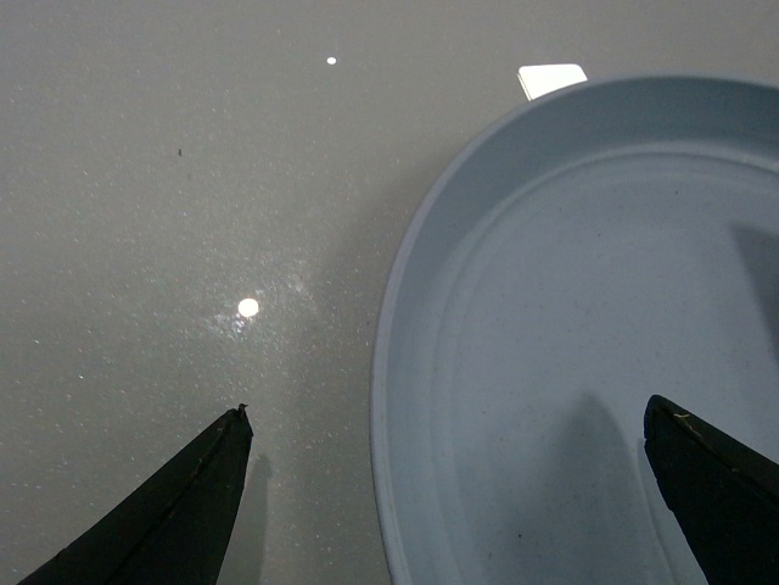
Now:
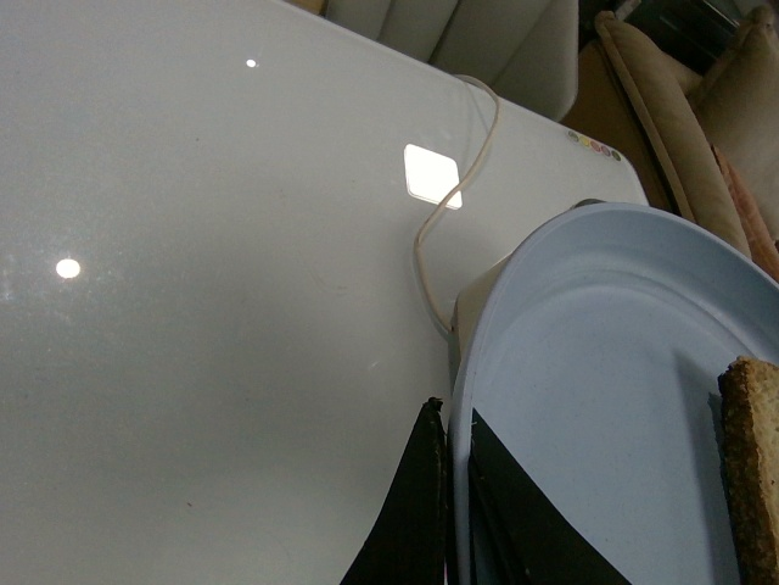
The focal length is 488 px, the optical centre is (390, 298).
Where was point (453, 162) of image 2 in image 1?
out of view
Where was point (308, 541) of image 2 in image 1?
out of view
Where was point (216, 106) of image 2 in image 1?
out of view
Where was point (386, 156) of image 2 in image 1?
out of view
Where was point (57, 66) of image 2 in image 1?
out of view
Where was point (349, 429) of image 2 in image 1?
out of view
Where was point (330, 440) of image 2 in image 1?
out of view
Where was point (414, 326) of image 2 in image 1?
out of view
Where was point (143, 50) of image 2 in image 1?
out of view
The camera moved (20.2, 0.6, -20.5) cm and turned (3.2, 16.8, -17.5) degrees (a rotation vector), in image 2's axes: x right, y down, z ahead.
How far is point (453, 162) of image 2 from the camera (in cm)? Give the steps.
Match in image 1: out of view, so can't triangulate
Estimated depth ≈ 62.9 cm
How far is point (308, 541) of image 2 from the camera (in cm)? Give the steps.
Match in image 1: out of view, so can't triangulate
Estimated depth ≈ 34.0 cm
